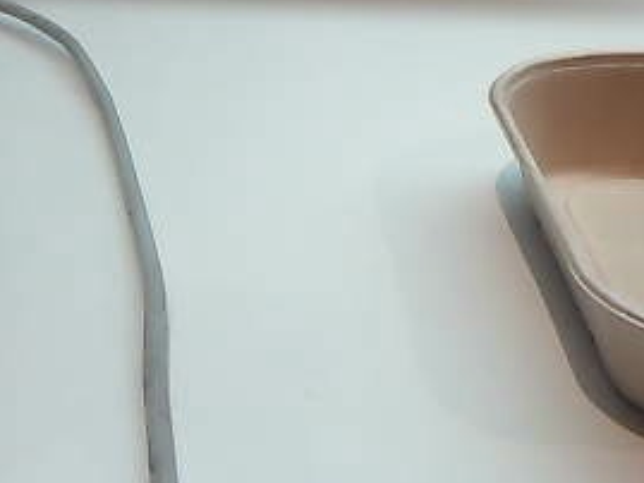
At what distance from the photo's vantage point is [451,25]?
597 millimetres

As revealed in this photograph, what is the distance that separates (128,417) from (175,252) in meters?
0.088

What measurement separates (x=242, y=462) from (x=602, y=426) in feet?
0.356

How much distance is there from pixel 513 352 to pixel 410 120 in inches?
6.77

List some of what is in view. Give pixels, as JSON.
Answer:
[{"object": "grey cable", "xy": [154, 321]}]

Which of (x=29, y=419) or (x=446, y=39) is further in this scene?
(x=446, y=39)

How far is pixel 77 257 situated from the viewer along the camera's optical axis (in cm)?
43.1

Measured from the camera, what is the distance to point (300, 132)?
50.1 centimetres

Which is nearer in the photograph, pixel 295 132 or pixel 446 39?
pixel 295 132

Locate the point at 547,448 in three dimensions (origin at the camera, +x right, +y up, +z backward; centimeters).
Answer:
(6.7, -6.2, -32.7)

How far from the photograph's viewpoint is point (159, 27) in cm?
61.4

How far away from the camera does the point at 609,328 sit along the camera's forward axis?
1.060ft

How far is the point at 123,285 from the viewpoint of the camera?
0.413m

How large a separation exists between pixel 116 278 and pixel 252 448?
107mm

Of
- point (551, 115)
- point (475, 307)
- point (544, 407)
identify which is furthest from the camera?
point (551, 115)

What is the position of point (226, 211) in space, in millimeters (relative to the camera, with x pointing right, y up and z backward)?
(-38, 12, -450)

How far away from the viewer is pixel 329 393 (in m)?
0.355

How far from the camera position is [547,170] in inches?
17.49
